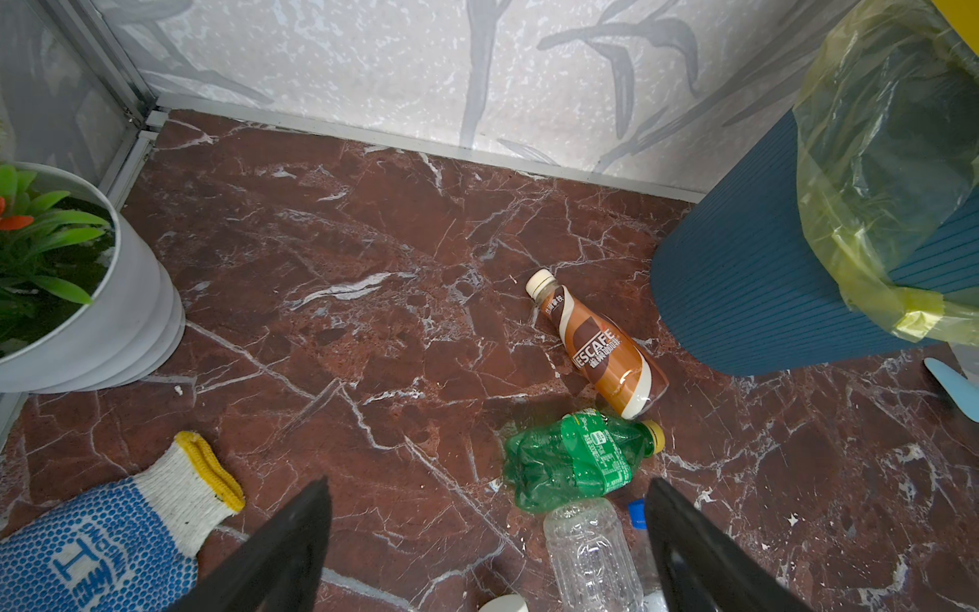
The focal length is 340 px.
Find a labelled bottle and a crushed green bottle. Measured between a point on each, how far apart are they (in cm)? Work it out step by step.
Labelled bottle: pixel (627, 377), depth ≈ 32.1 cm
Crushed green bottle: pixel (572, 460), depth ≈ 30.3 cm
Offset across the image ≈ 8.5 cm
Depth offset = 32.1 - 30.3 = 1.8 cm
Distance = √(offset across the image² + depth offset²) = √(8.5² + 1.8²) = 8.7 cm
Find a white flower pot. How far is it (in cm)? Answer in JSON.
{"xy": [120, 336], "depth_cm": 22.4}
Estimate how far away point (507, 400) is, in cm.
34.6
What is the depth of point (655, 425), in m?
0.344
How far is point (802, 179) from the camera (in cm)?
25.4
